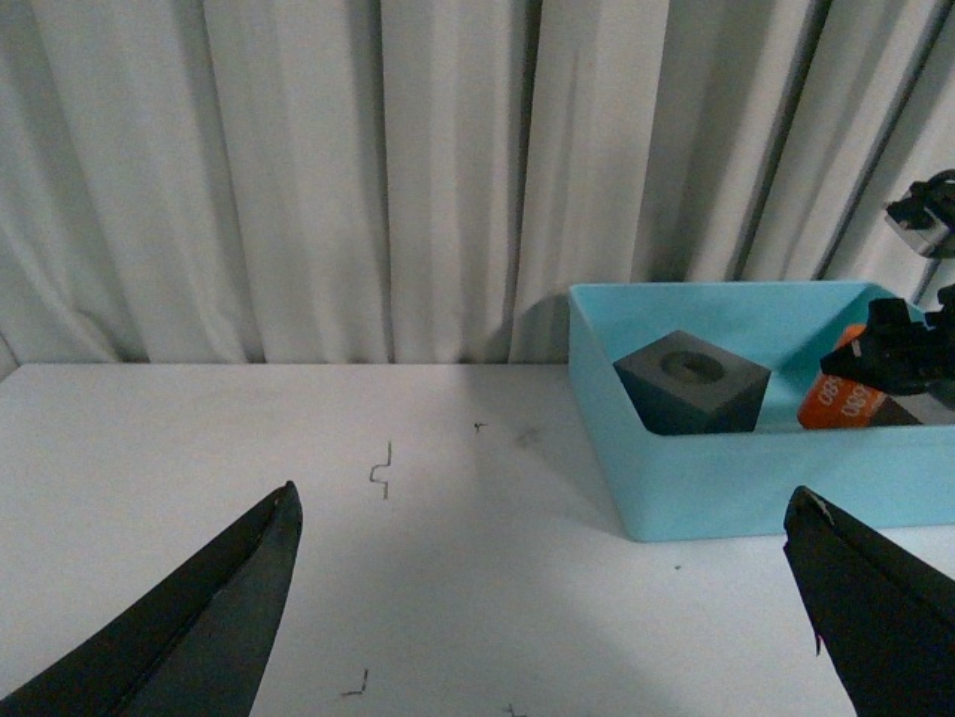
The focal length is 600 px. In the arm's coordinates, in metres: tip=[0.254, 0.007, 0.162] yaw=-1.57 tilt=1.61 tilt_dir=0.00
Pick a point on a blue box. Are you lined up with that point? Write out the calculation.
Blue box: pixel (718, 484)
Spot straight below the gripper: below the image
Gap right in the image ≈ 0.159 m
Gap up in the image ≈ 0.232 m
Image right, in the arm's axes = (cos(yaw), sin(yaw)) = (cos(-1.57), sin(-1.57)) = (0.001, -1.000)
Image up, in the arm's axes = (-sin(yaw), cos(yaw)) = (1.000, 0.001)
Move = gap right * image right + gap up * image up = 0.159 * (0.001, -1.000) + 0.232 * (1.000, 0.001) = (0.232, -0.159) m
Goal = tip + move = (0.254, 0.007) + (0.232, -0.159) = (0.486, -0.152) m
Length of the move = sqrt(0.232^2 + (-0.159)^2) = 0.281 m
Lined up (within 0.02 m)? 0.281 >= 0.02, so no
